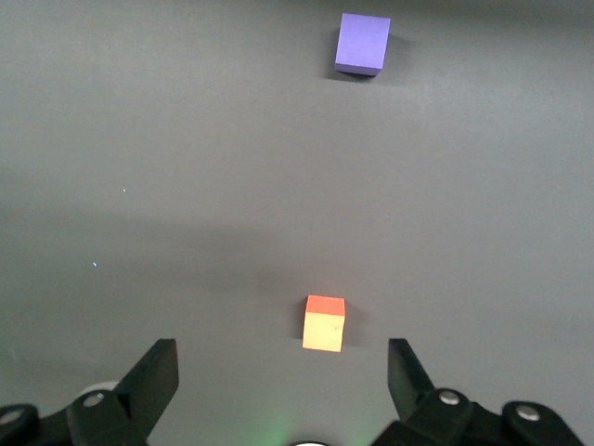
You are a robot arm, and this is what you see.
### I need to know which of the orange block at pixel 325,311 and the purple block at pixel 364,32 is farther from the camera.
The orange block is further.

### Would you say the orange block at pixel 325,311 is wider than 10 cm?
Nope

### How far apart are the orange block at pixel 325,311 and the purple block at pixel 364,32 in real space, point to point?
39.6 cm

